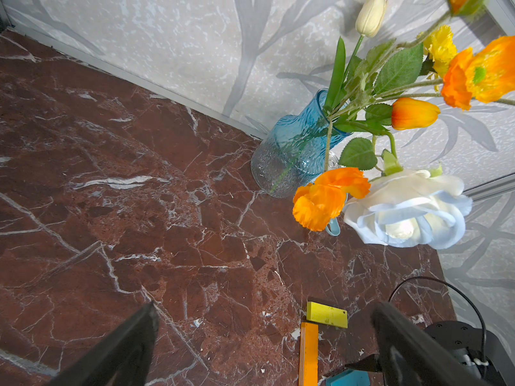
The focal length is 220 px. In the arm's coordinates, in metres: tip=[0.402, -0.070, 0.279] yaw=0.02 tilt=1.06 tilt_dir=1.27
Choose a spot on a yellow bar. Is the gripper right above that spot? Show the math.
Yellow bar: pixel (323, 314)
Spot straight below the gripper: (173, 318)
Error right in the picture ~ 0.260 m
Error up in the picture ~ 0.006 m
Picture right, in the arm's axes = (cos(yaw), sin(yaw)) = (cos(0.02), sin(0.02)) = (1.000, 0.020)
Picture up, in the arm's axes = (-sin(yaw), cos(yaw)) = (-0.020, 1.000)
Move = error right * picture right + error up * picture up = 0.260 * (1.000, 0.020) + 0.006 * (-0.020, 1.000) = (0.260, 0.011) m
Goal = tip + move = (0.402, -0.070) + (0.260, 0.011) = (0.662, -0.059) m
Length of the move = sqrt(0.260**2 + 0.011**2) = 0.260 m
Lined up (within 0.02 m)? 0.260 >= 0.02, so no
